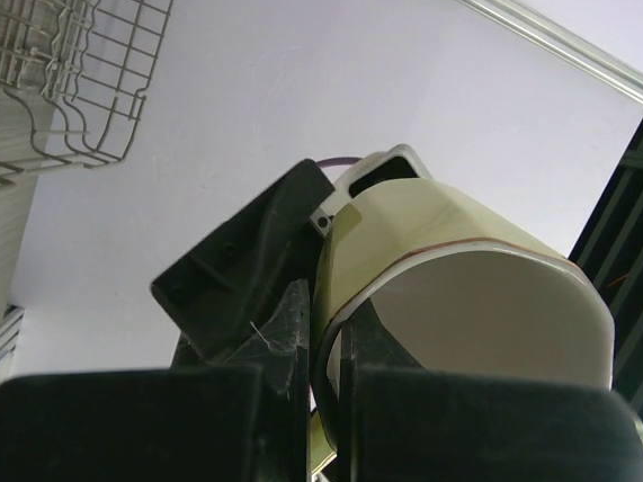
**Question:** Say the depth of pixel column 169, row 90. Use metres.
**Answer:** 0.658 m

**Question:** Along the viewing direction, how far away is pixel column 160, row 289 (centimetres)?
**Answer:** 19.0 cm

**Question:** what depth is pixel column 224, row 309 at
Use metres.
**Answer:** 0.163 m

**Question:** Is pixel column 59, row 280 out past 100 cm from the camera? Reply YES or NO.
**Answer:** NO

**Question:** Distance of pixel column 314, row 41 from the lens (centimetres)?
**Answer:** 67.2 cm

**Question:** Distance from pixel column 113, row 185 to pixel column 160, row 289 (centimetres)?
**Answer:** 56.7 cm

